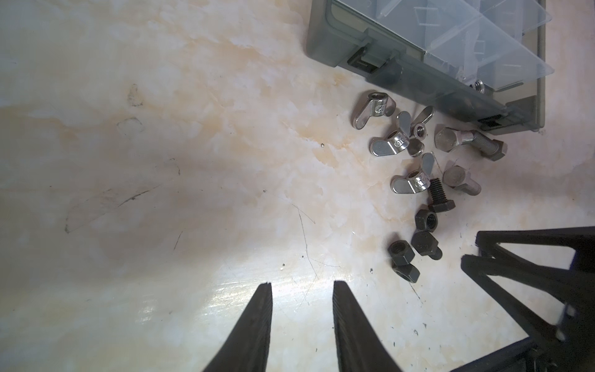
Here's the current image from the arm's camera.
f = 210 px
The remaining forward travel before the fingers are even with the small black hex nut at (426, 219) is 11.3cm.
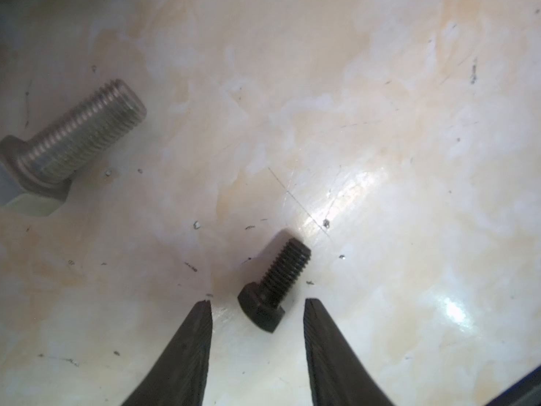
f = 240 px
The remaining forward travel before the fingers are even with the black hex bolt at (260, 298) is 0.8cm.
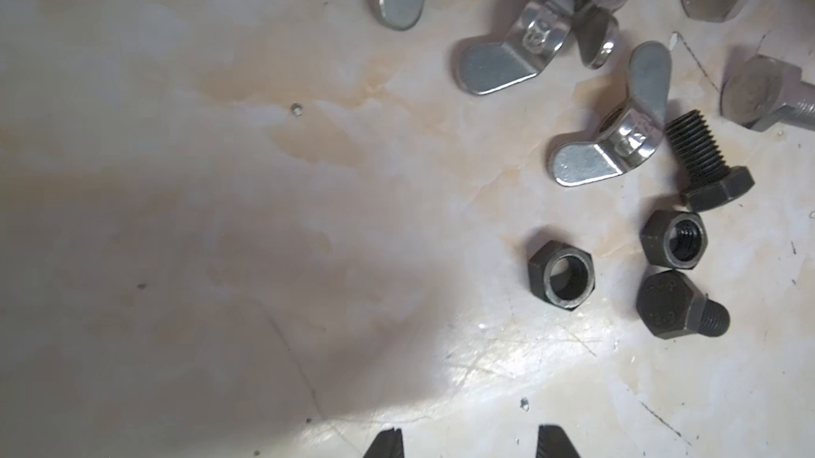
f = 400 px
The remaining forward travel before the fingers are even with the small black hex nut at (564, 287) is 5.5cm.
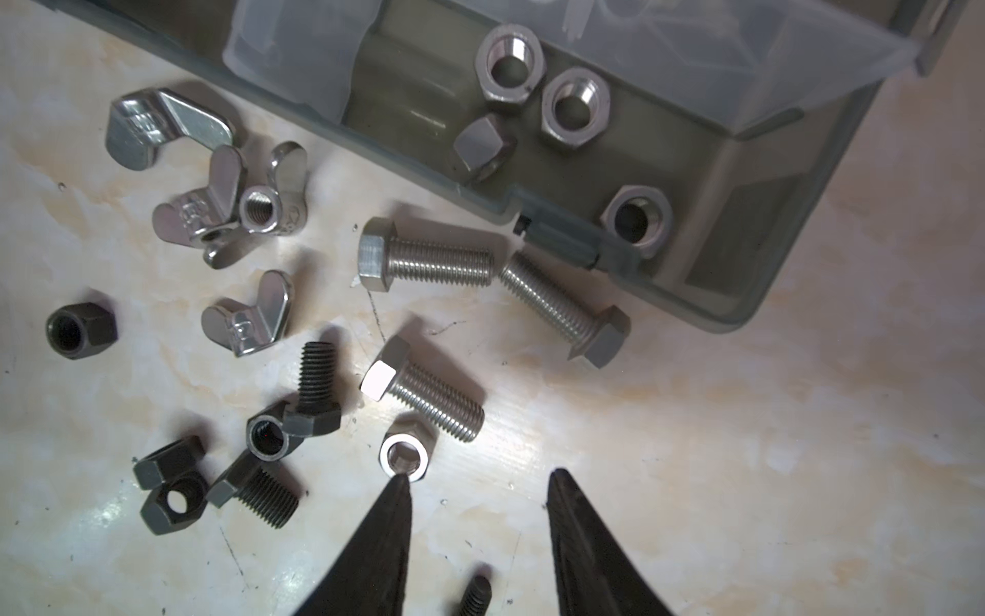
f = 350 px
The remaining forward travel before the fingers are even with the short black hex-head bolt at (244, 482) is 3.5cm.
